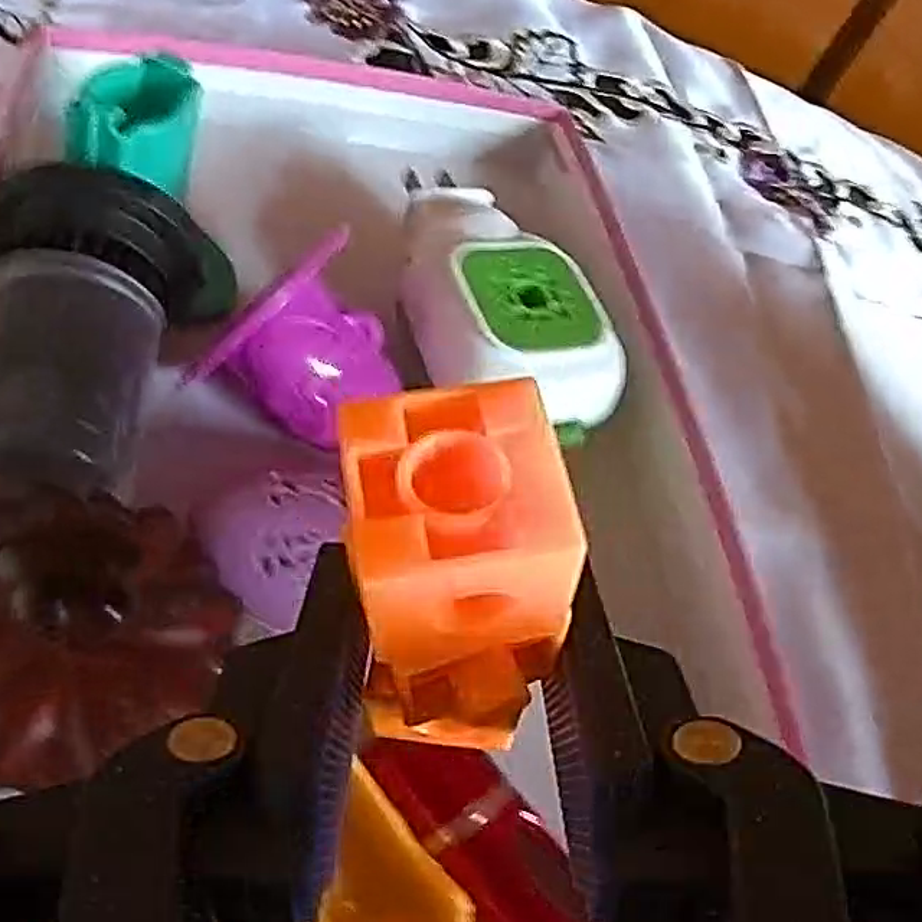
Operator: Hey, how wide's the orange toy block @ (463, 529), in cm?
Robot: My estimate is 2.3 cm.
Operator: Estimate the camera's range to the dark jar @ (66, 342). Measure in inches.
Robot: That's 6.7 in.
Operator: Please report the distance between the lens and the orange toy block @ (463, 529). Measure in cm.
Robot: The camera is 8.7 cm from the orange toy block @ (463, 529).
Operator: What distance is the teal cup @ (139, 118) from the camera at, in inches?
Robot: It's 8.4 in away.
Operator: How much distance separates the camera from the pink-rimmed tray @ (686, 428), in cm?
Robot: Approximately 23.8 cm.
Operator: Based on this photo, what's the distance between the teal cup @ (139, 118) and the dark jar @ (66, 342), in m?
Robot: About 0.070 m.
